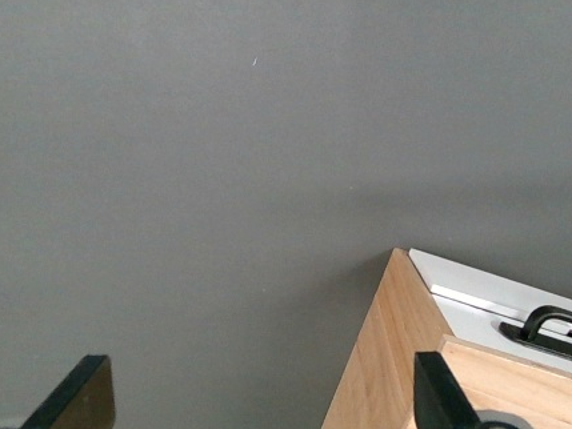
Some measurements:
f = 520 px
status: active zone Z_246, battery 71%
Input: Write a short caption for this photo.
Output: A light wood and white piece with a black handle sits on a plain grey surface.
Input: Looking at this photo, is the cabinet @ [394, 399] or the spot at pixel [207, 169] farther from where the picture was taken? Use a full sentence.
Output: Of the cabinet @ [394, 399] and the spot at pixel [207, 169], the more distant from the viewpoint is the spot at pixel [207, 169].
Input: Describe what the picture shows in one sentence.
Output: A mostly empty grey surface fills the view, with a boxy light wood and white object with a black handle at the lower right and dark gripper fingers along the bottom edge.
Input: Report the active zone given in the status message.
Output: Z_246
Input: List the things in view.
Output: Grey surface, light wood and white boxy object, black handle, dark gripper fingers
